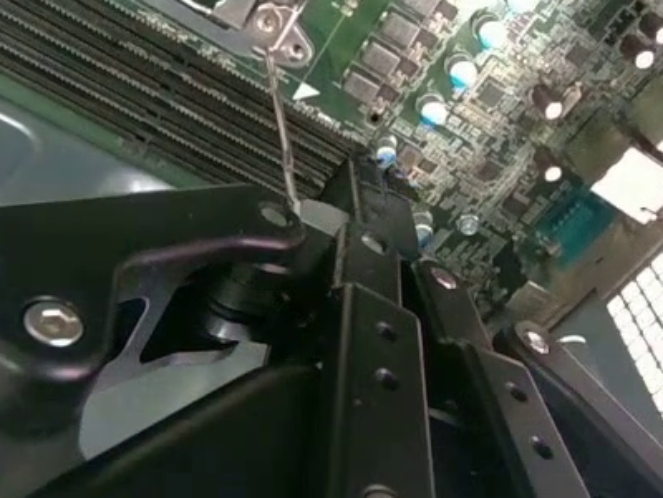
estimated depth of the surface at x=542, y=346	11.8 cm
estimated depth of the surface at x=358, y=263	11.1 cm
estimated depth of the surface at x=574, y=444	10.4 cm
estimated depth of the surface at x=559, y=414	10.6 cm
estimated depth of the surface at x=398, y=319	9.7 cm
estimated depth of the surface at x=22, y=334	6.6 cm
